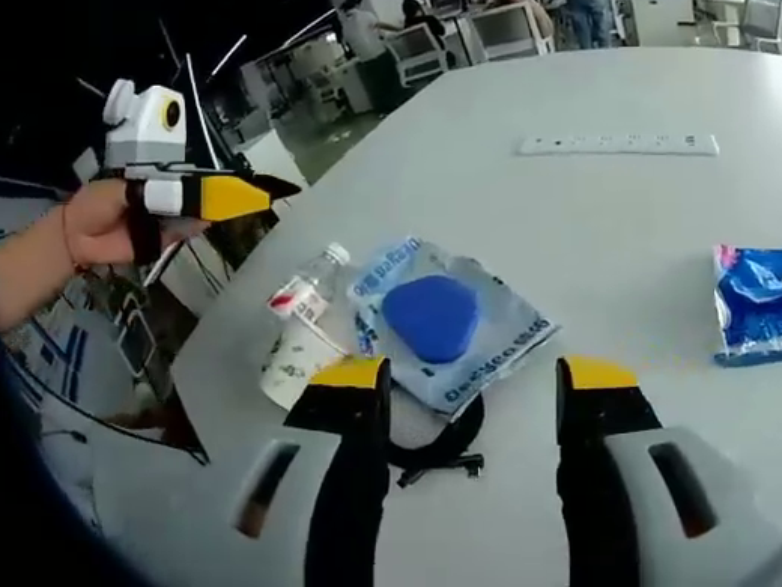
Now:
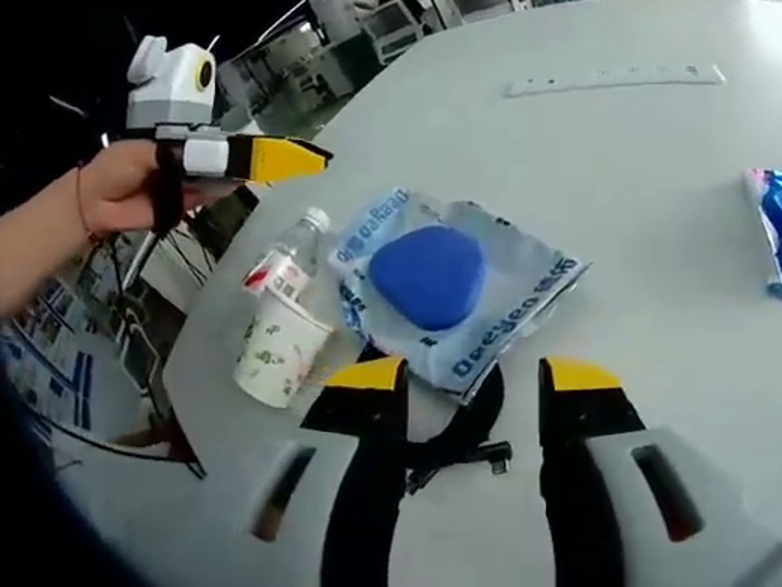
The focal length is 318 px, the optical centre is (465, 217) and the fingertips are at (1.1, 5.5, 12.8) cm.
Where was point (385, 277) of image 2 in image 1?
[395, 314]
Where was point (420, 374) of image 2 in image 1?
[418, 396]
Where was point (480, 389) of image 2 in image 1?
[464, 412]
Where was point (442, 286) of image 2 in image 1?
[442, 328]
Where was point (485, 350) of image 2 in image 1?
[471, 384]
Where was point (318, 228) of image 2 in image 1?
[338, 261]
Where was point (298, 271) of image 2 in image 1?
[318, 298]
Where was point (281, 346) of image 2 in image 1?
[304, 363]
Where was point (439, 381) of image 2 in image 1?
[433, 403]
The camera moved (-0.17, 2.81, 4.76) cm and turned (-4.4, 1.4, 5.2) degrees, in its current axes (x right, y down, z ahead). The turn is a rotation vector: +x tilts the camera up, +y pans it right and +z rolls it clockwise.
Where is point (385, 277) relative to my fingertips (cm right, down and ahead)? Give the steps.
Same point in image 1: (395, 314)
Lens distortion: too large to triangulate
Depth by eye ~ 23.2 cm
Right of the camera ~ -6.1 cm
Down from the camera ~ 4.6 cm
From the fingertips = (right, down, depth) - fingertips = (-6.1, 4.6, 23.2) - (1.1, 5.5, 12.8) = (-7.2, -0.9, 10.4) cm
Between the fingers? no
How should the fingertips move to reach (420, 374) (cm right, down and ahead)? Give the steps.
Same point in image 1: (418, 396)
Lens distortion: too large to triangulate
Depth by eye ~ 15.1 cm
Right of the camera ~ -2.4 cm
Down from the camera ~ 8.2 cm
From the fingertips = (right, down, depth) - fingertips = (-2.4, 8.2, 15.1) - (1.1, 5.5, 12.8) = (-3.5, 2.7, 2.3) cm
Between the fingers? no
